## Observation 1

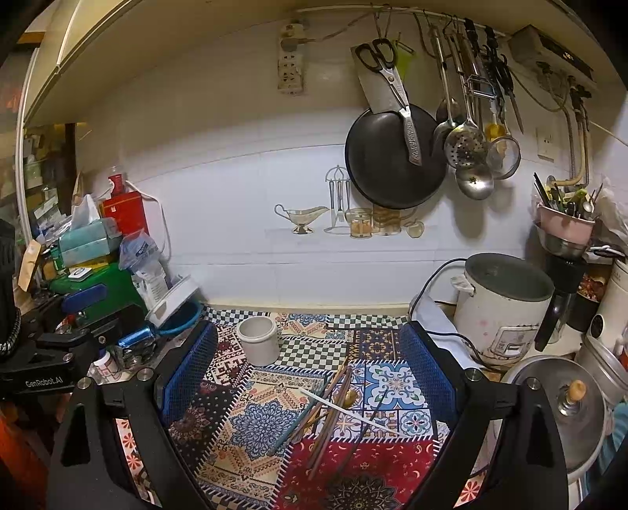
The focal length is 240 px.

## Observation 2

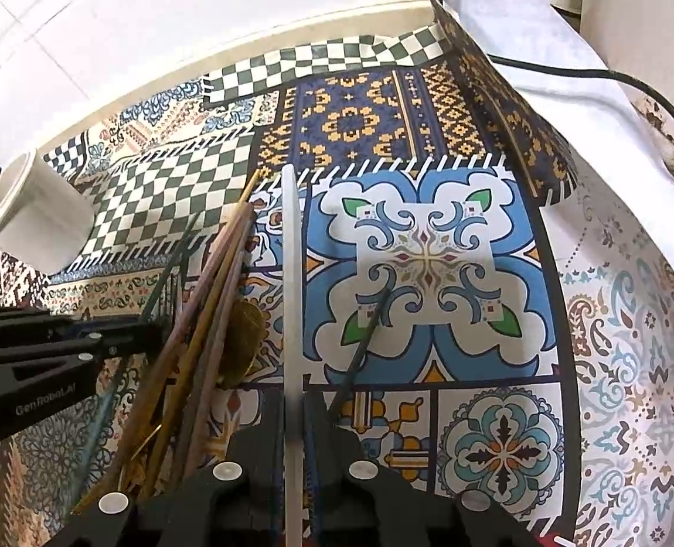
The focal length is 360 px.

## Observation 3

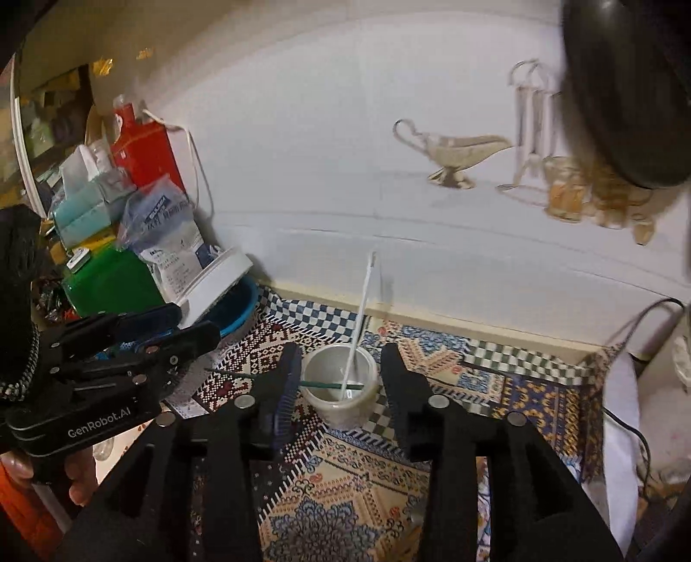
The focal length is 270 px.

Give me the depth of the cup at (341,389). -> 0.327 metres.
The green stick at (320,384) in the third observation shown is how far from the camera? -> 0.315 metres.
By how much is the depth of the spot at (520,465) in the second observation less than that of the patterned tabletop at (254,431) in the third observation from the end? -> 0.227 metres.
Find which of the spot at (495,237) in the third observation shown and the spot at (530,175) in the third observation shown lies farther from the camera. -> The spot at (495,237) in the third observation shown.
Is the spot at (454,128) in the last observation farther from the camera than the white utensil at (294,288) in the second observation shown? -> Yes.
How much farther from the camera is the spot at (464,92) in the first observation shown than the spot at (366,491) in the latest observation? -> 0.076 metres.
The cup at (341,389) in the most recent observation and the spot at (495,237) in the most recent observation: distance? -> 0.275 metres.
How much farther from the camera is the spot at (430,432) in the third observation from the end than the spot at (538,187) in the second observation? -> 0.113 metres.
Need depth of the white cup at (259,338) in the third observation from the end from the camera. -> 0.491 metres.
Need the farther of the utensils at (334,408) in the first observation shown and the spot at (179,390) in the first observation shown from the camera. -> The utensils at (334,408) in the first observation shown.
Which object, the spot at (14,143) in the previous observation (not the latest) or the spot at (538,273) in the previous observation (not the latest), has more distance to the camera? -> The spot at (14,143) in the previous observation (not the latest).
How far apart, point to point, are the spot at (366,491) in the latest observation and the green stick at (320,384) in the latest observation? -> 0.155 metres.
